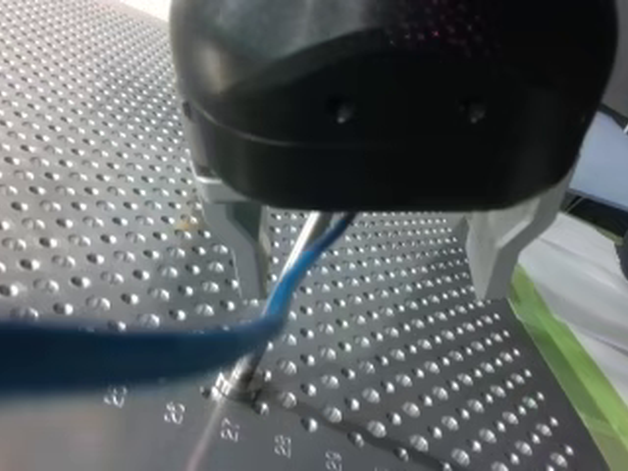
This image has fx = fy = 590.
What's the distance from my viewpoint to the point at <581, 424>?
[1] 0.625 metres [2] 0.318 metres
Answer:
2
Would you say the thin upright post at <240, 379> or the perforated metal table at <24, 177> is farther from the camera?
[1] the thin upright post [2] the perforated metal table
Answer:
2
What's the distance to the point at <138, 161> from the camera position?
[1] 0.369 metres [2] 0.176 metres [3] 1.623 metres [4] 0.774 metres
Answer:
1
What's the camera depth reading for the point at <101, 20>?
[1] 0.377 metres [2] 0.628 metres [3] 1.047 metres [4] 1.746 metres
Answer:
2
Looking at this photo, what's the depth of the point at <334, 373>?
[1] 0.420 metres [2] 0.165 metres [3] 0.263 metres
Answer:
3
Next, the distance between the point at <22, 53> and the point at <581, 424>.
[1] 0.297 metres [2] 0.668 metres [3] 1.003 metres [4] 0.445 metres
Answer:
4
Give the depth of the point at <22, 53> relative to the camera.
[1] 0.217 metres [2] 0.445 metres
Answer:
2
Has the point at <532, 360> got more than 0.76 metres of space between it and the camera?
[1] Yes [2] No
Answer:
2
